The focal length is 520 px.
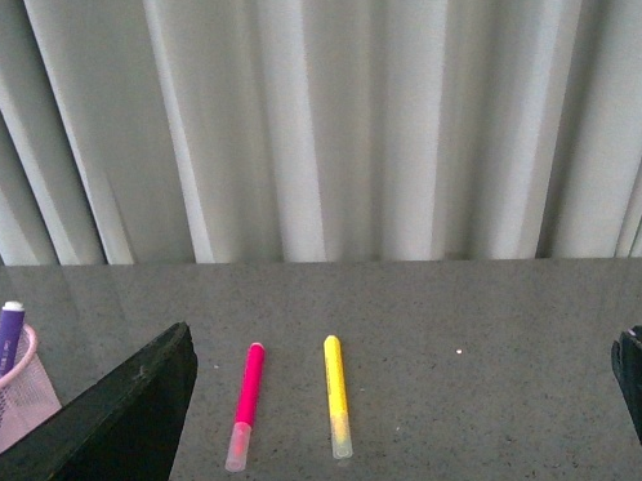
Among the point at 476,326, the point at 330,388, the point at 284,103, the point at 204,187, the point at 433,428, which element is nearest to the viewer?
the point at 433,428

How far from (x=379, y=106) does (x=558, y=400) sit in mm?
379

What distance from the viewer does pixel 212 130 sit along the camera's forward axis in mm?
603

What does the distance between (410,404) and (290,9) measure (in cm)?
39.7

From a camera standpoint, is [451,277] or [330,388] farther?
[451,277]

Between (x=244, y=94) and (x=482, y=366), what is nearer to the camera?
(x=482, y=366)

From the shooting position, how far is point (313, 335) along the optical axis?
544 millimetres

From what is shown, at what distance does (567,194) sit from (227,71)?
44.7cm

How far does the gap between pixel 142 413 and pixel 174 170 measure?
0.620 metres

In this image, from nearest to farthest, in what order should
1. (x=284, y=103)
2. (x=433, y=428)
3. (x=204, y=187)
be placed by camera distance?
(x=433, y=428) → (x=284, y=103) → (x=204, y=187)

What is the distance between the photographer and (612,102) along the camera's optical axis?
0.537m

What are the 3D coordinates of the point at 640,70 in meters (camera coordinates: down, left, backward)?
(-0.176, -0.330, -0.502)

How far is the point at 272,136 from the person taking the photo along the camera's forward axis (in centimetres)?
61.7

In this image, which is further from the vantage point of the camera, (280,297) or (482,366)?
(280,297)

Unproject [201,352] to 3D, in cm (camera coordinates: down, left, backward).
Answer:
(11.4, 12.1, -53.5)

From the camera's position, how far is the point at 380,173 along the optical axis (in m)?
0.666

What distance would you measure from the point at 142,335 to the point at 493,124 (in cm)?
47.3

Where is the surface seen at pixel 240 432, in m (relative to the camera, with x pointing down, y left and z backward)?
(0.157, 0.065, -0.429)

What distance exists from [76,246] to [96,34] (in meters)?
0.270

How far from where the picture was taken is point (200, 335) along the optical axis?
21.96 inches

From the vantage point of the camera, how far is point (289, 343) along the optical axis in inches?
21.12

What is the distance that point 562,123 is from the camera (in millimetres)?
605

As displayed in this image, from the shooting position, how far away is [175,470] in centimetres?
41.4
